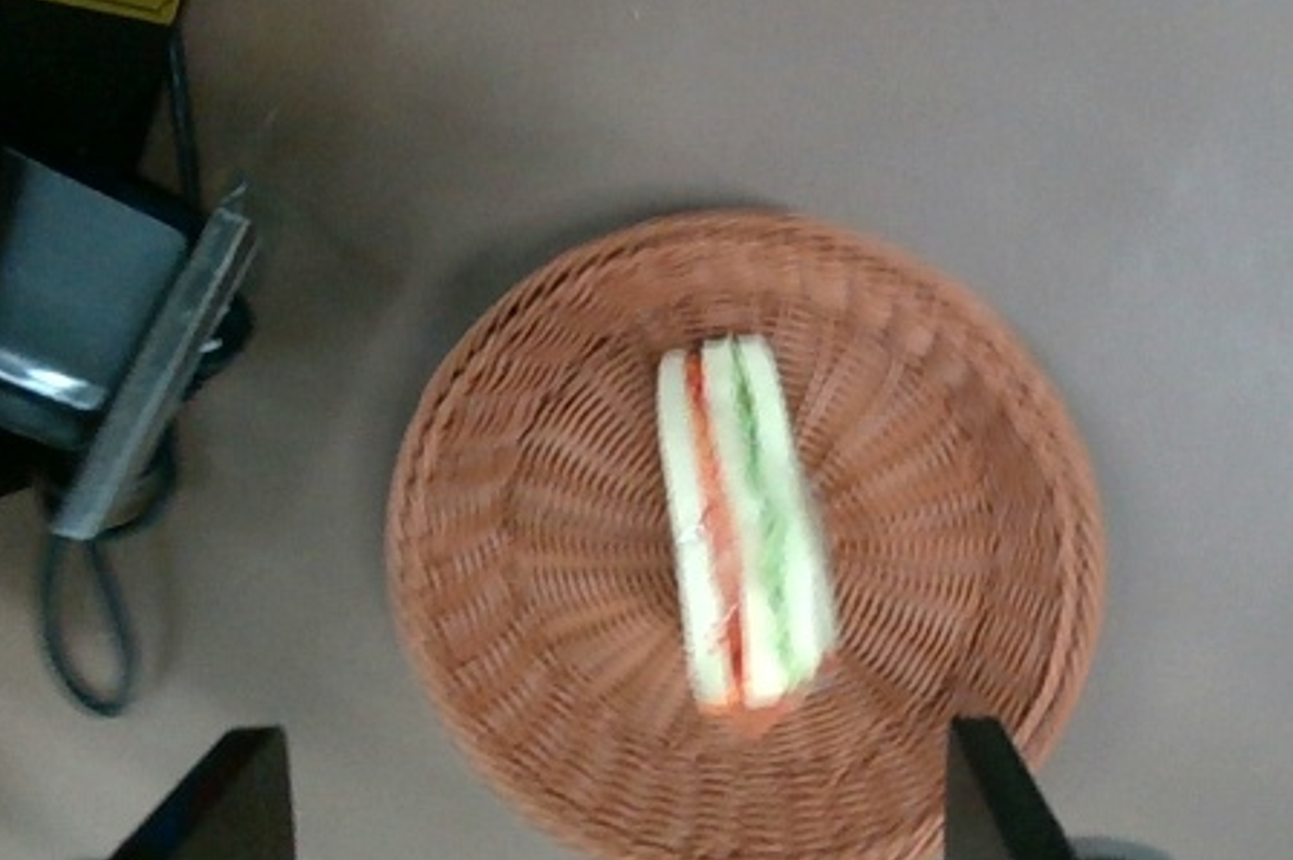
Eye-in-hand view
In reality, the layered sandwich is 56 mm wide.
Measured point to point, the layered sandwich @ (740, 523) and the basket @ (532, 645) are 152 mm apart.
